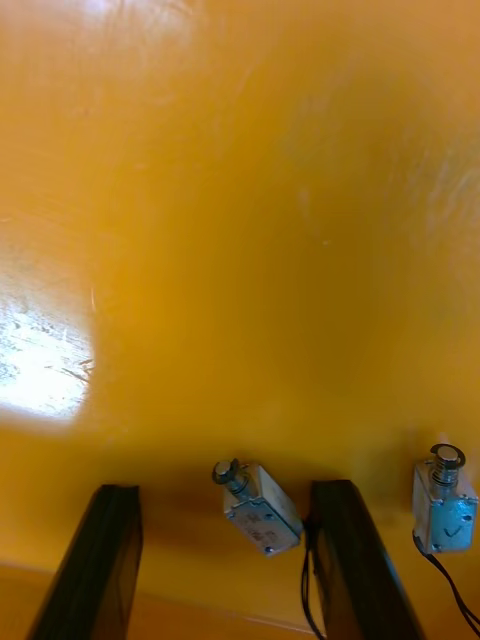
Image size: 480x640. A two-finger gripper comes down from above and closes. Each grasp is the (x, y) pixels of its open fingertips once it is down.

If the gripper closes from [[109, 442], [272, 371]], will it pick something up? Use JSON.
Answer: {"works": false, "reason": "misses"}

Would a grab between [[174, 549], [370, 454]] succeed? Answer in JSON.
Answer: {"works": true}

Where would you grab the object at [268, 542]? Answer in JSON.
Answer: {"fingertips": [[199, 525], [318, 468]]}

